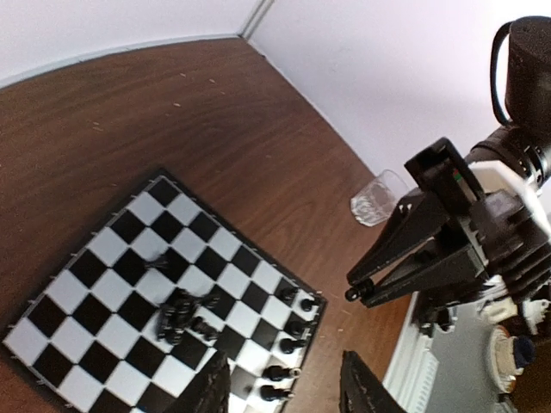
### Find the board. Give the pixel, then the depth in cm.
[185, 267], 29 cm

